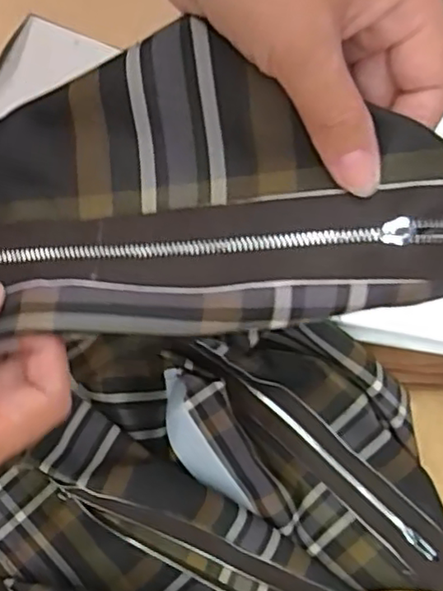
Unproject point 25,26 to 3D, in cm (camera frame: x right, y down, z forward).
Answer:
(-17.9, -24.0, 57.8)

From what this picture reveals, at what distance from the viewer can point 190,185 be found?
10.24 inches

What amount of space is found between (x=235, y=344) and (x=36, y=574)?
21.7 centimetres

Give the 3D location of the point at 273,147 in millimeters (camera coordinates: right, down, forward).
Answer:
(18, -55, 255)

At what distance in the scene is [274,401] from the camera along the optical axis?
1.588 ft

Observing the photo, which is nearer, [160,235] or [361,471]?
[160,235]

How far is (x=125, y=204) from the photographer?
0.262m

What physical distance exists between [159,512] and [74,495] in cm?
6.0

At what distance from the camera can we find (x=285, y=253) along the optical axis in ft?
0.817

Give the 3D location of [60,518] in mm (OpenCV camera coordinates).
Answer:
(-117, 162, 440)

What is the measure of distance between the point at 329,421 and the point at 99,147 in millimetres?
295

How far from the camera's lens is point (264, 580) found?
43.7 centimetres

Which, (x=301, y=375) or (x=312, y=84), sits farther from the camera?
(x=301, y=375)

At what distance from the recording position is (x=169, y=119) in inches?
10.23

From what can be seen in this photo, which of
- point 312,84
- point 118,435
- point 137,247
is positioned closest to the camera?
point 312,84

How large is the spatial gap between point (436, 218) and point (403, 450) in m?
0.264

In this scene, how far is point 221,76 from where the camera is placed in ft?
0.814

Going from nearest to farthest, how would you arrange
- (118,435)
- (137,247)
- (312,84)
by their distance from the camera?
(312,84), (137,247), (118,435)

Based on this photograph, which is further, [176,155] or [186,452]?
[186,452]

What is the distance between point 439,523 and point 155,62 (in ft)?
1.200

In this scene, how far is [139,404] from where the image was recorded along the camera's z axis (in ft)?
1.497

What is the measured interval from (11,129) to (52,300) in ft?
0.278

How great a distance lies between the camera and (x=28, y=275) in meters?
0.245
